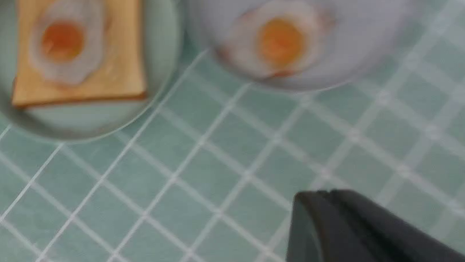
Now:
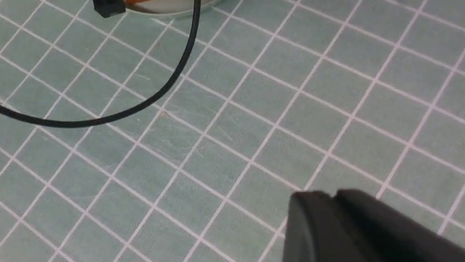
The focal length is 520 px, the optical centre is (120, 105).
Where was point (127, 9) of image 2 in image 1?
[14, 118]
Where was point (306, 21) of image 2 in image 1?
[208, 164]
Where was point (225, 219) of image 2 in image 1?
out of view
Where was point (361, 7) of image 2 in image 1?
[268, 157]
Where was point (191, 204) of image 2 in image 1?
out of view
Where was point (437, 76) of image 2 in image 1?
hidden
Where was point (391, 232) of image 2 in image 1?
on the gripper
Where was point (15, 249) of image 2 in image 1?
out of view
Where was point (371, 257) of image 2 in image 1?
on the gripper
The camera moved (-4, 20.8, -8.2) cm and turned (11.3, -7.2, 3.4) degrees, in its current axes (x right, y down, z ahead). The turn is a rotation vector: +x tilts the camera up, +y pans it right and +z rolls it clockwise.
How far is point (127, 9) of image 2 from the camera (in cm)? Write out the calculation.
Same point in image 1: (14, 118)
Lens distortion: small
With the camera's turn undone = (14, 118) rotated by (-11.3, 7.2, -3.4) degrees = (83, 226)
Disparity in y = 226 - 9 = 217 px
Pixels from centre = 226 - 105 = 121 px
Depth = (focal length * move down - pixels from centre * move ahead) / disparity = (520 * 20.8 - 121 * (-8.2)) / 217 = (10816 - (-992.2)) / 217 = 11808.2 / 217 = 54.4 cm
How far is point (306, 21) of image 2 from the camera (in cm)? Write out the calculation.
Same point in image 1: (208, 164)
Lens distortion: small
With the camera's turn undone = (208, 164) rotated by (-11.3, 7.2, -3.4) degrees = (289, 267)
Disparity in y = 267 - 21 = 246 px
Pixels from centre = 267 - 105 = 162 px
Depth = (focal length * move down - pixels from centre * move ahead) / disparity = (520 * 20.8 - 162 * (-8.2)) / 246 = (10816 - (-1328.4)) / 246 = 12144.4 / 246 = 49.4 cm
